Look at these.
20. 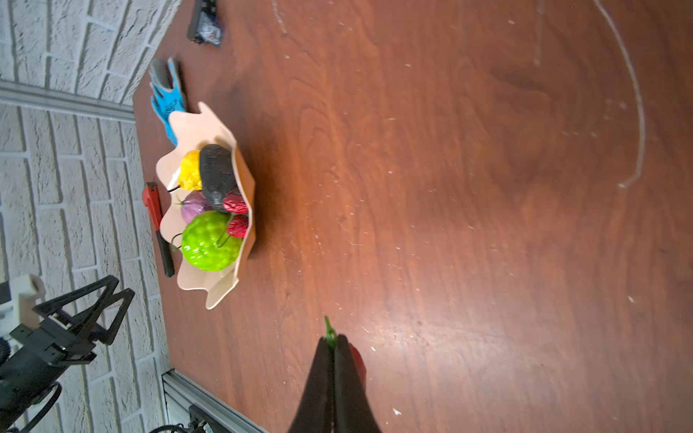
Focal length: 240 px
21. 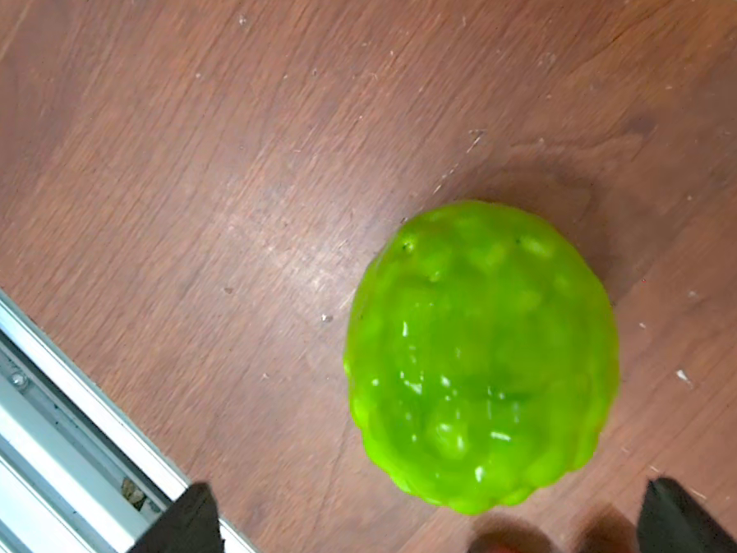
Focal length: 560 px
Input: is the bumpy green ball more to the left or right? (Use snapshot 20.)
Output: left
